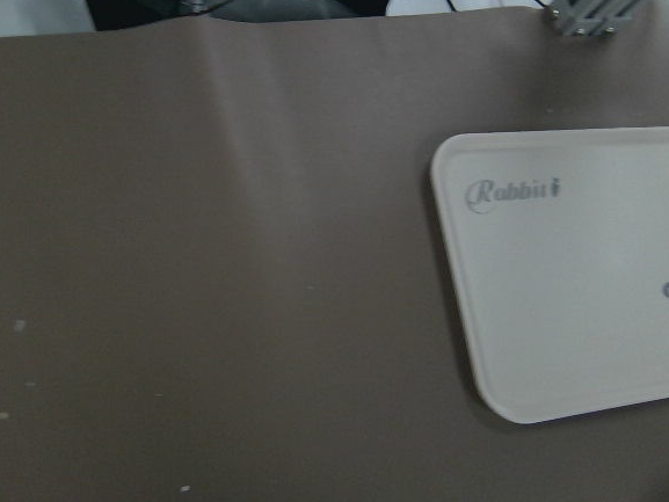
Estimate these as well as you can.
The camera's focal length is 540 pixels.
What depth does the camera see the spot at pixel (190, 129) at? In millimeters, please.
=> About 390 millimeters from the camera.
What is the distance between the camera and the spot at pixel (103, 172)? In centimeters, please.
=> About 36.9 centimeters.
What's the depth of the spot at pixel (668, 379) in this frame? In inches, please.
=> It's about 17.2 inches away.
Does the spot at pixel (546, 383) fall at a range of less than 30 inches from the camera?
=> Yep
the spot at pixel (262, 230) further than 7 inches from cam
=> Yep
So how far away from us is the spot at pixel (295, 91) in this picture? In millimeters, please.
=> Maybe 416 millimeters.
